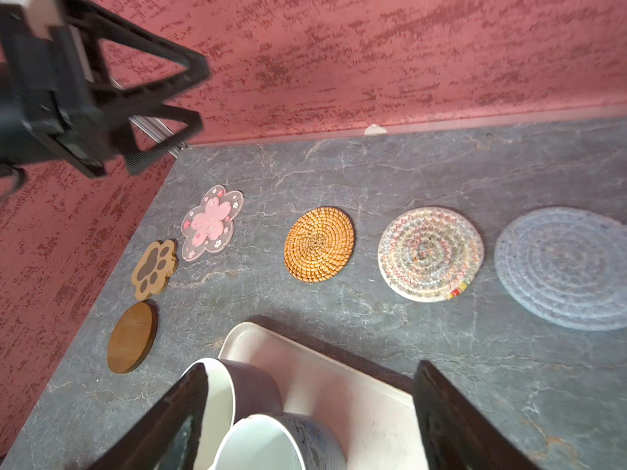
Range to the surface at x=605, y=125?
Answer:
10.9 inches
Which lies at a shorter distance from the camera: the surface at x=277, y=235 or the surface at x=564, y=158?
Answer:
the surface at x=564, y=158
At what distance from the camera does the surface at x=602, y=50 appear?
Answer:
10.1 inches
What's the distance from my viewpoint to the surface at x=70, y=211?
Answer:
22.3 inches
How far from the camera would you say the surface at x=423, y=197 is?
Answer:
13.1 inches
depth of the surface at x=617, y=17
Answer:
9.2 inches
